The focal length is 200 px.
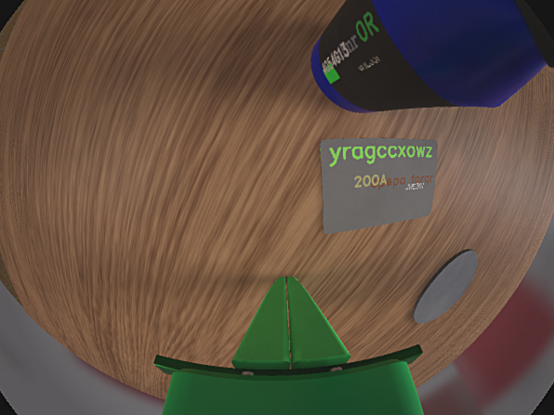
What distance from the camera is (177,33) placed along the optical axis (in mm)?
71

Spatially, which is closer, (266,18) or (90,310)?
(266,18)

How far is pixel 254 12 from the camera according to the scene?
71 mm

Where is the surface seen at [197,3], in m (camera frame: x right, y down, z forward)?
(-0.042, -0.112, 0.064)

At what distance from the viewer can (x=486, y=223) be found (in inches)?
5.28

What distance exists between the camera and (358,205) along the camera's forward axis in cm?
11.2

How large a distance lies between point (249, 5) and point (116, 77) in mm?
83

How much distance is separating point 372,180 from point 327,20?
0.311 ft

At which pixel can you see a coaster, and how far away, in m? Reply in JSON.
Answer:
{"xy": [445, 287], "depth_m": 0.151}

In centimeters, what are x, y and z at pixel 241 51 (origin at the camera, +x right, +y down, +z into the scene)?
(-1.7, -7.7, 7.9)

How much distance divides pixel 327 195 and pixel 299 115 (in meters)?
0.045

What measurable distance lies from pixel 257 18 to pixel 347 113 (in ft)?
0.231

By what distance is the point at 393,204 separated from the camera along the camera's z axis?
0.114 meters

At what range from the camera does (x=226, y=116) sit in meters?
0.091

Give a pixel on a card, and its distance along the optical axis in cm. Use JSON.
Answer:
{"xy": [375, 181], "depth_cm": 10.8}

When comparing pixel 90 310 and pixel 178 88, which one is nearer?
pixel 178 88

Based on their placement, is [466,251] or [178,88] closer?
[178,88]

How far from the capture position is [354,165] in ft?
0.340

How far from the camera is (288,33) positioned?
0.253 feet

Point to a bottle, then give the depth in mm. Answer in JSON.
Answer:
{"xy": [415, 70], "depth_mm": 32}
